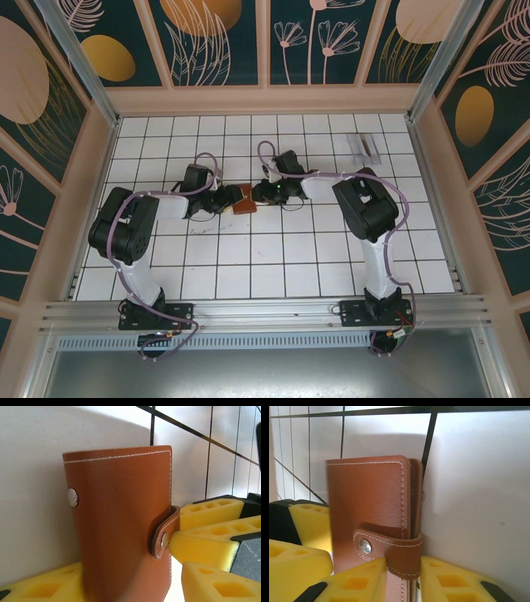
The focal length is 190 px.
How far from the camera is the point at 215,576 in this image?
73 millimetres

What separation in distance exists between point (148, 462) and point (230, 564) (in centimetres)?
7.0

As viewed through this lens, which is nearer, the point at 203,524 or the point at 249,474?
the point at 203,524

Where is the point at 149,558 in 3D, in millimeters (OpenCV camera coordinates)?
(11, 30, 103)

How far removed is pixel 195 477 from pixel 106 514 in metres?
0.13

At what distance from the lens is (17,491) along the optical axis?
71 mm

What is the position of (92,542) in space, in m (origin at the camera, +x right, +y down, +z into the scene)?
(-0.014, 0.014, 0.072)

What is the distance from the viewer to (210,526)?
0.387 ft

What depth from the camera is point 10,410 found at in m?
0.07

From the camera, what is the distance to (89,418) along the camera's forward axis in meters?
0.09

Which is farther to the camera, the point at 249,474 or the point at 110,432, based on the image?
the point at 249,474

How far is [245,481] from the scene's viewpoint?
1.063 feet

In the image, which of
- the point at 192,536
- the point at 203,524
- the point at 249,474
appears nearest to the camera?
the point at 192,536

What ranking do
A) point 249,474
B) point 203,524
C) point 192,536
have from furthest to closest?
point 249,474 → point 203,524 → point 192,536

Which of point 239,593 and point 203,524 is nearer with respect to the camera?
point 239,593

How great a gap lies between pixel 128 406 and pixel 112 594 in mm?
98

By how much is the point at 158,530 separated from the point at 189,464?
3.49 inches

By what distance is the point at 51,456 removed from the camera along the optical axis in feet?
0.26

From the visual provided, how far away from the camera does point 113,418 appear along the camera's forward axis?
100 millimetres

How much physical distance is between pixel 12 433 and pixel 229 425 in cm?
24.9

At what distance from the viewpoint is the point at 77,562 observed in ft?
0.31

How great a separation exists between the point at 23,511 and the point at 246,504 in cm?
14.5

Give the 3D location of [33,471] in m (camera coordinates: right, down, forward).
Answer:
(-0.038, -0.013, 0.075)
